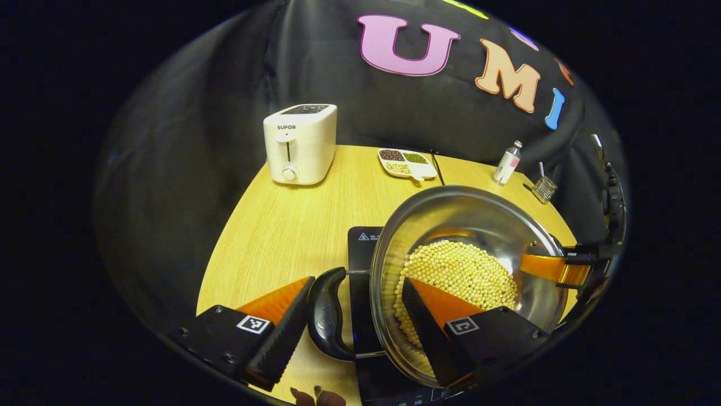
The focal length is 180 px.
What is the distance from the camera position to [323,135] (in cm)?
30.3

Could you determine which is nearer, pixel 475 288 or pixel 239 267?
pixel 475 288

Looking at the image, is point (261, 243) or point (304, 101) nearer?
point (261, 243)

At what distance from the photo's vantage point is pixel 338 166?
0.446 m

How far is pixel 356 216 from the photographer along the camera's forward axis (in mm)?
321

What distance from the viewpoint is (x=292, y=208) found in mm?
316

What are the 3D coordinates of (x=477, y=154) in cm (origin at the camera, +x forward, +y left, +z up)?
(58.6, -47.1, 24.0)

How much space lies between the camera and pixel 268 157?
0.316 metres

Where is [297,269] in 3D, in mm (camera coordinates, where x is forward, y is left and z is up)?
(227, 89, -99)

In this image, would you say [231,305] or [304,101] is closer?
[231,305]

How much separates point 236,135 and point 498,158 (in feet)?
3.134

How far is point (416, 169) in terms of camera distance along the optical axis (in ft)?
1.476

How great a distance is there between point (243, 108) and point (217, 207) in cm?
31.0

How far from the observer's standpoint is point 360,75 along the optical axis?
41.3cm

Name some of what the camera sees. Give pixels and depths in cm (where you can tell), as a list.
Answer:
- small bottle [507, 163]: 44.3 cm
- white toaster [301, 144]: 29.1 cm
- stainless steel pot [450, 214]
- black induction cooktop [360, 248]: 21.7 cm
- wooden table [281, 237]: 26.5 cm
- wire holder [544, 189]

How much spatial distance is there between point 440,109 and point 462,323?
0.645m

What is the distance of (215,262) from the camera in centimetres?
19.9

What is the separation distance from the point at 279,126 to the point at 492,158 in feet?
2.542
